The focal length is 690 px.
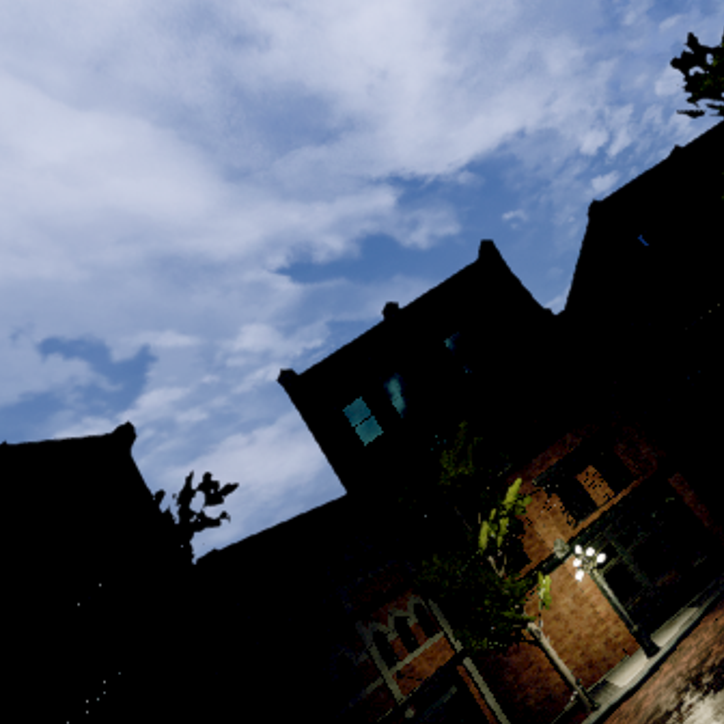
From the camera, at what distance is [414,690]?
2279 cm

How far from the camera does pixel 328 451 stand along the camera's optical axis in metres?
28.0

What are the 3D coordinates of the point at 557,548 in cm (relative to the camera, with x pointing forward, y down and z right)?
(2514, 644, 714)

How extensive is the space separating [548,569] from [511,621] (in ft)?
13.6

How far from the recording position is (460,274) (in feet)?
95.4

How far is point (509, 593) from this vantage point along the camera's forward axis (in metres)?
22.2

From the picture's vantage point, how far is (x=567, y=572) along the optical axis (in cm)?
2528

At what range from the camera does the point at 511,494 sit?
23.1 meters

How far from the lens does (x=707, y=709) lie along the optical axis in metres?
14.6

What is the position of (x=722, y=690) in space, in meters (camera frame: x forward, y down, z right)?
(14.85, 6.78, 7.69)

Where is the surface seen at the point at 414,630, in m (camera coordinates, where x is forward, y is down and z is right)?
(24.33, 8.60, 1.99)

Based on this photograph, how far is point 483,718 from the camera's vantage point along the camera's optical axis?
23721 millimetres

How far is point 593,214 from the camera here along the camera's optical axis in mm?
29951
